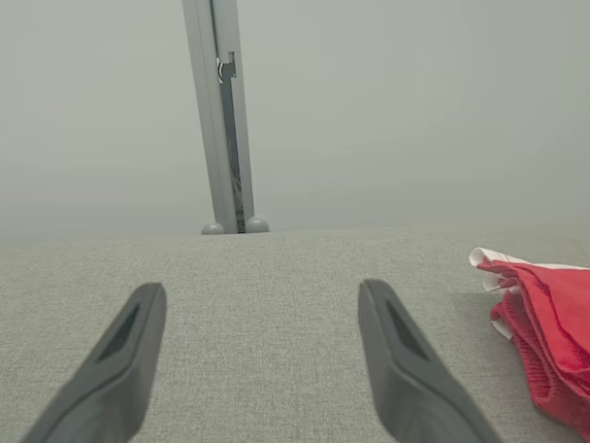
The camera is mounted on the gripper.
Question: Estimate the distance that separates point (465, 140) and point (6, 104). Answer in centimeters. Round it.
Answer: 70 cm or so.

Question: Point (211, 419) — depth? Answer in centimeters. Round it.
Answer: Roughly 26 cm.

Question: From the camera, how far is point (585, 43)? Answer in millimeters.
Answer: I'd estimate 691 mm.

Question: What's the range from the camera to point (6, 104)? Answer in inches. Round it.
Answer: 28 in or so.

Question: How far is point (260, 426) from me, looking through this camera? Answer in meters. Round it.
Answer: Roughly 0.26 m from the viewpoint.

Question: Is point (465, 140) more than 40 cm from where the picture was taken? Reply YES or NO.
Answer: YES

